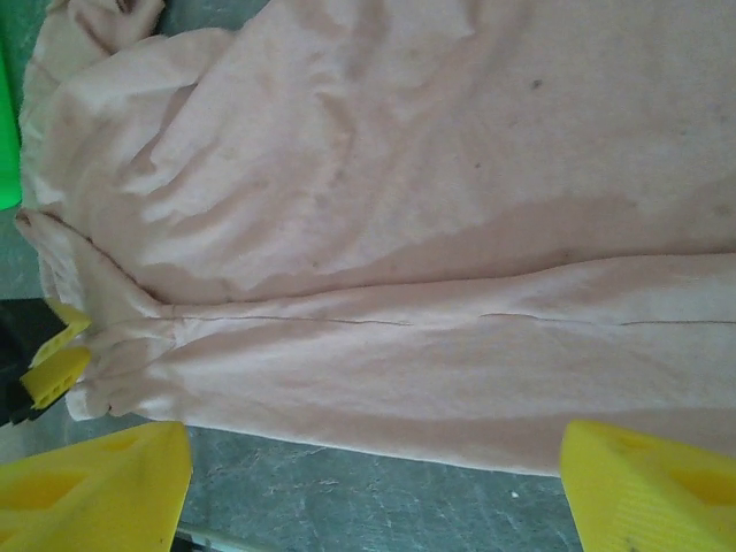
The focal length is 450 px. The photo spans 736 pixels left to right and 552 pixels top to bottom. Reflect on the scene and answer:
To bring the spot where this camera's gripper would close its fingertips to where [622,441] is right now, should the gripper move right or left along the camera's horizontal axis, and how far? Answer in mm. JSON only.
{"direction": "right", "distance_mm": 44}

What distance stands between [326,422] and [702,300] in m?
0.23

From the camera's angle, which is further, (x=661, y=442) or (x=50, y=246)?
(x=50, y=246)

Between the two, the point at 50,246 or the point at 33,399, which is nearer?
the point at 33,399

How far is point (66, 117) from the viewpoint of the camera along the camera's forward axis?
40.7cm

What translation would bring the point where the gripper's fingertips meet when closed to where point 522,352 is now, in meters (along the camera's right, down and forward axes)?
(0.074, 0.005, 0.130)

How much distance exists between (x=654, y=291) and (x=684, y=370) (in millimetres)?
36

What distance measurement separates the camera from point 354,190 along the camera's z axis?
257 mm

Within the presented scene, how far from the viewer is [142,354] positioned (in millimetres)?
417

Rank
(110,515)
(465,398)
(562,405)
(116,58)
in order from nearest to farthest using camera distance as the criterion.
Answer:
(110,515), (562,405), (465,398), (116,58)

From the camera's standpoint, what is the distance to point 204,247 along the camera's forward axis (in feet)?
1.11

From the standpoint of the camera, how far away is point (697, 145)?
171 millimetres

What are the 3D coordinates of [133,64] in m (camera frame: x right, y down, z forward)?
(-0.183, -0.159, 0.341)

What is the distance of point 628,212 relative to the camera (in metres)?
0.19

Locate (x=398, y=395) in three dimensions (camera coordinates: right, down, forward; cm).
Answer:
(1.5, 7.3, 26.9)

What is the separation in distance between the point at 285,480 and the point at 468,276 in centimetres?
22.5

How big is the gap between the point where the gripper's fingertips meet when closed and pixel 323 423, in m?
0.23

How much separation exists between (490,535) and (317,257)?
0.19m

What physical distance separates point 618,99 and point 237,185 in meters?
0.23

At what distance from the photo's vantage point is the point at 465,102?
214 mm

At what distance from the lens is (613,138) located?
18.5 centimetres

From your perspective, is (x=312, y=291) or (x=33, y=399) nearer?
(x=312, y=291)

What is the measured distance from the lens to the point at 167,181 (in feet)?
1.14

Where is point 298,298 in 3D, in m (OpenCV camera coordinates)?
(-0.049, 0.017, 0.296)

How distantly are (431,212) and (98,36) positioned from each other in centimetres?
32.2

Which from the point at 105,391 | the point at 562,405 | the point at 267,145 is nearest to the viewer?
the point at 562,405

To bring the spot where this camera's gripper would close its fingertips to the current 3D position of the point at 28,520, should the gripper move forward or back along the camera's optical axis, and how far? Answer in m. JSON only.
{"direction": "back", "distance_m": 0.035}
